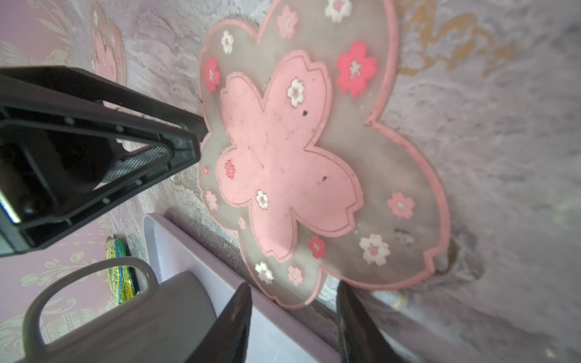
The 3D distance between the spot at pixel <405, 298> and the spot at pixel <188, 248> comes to 15.9 centimeters.
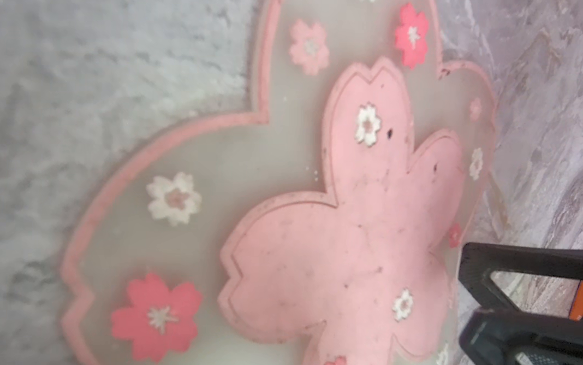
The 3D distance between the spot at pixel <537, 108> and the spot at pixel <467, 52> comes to 7.7 centimeters.
